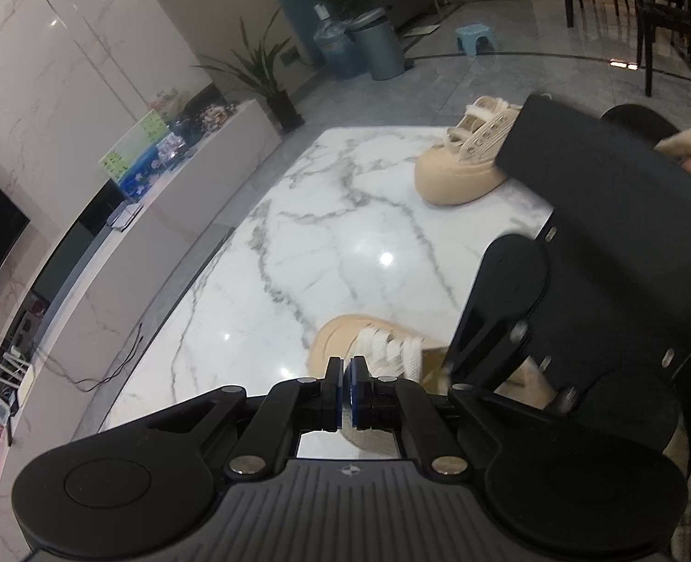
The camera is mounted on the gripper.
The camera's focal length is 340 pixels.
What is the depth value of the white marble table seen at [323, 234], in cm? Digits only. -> 51.3
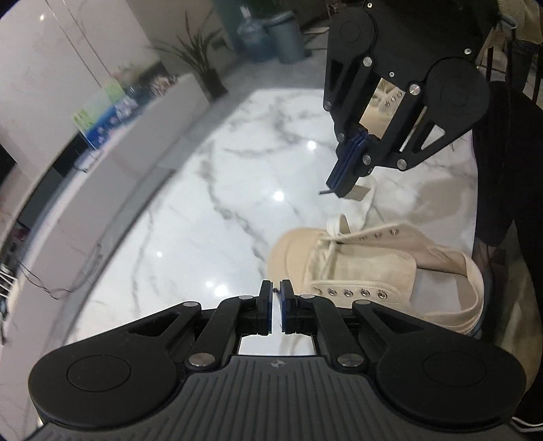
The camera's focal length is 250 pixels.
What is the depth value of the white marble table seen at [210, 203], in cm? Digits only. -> 44.3
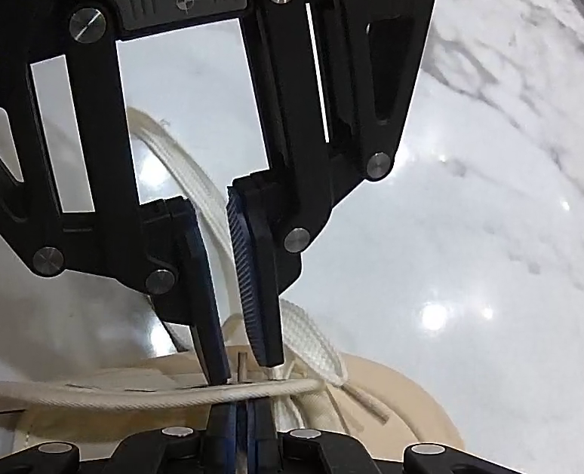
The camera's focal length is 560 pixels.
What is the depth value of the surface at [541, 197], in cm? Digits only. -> 35.9
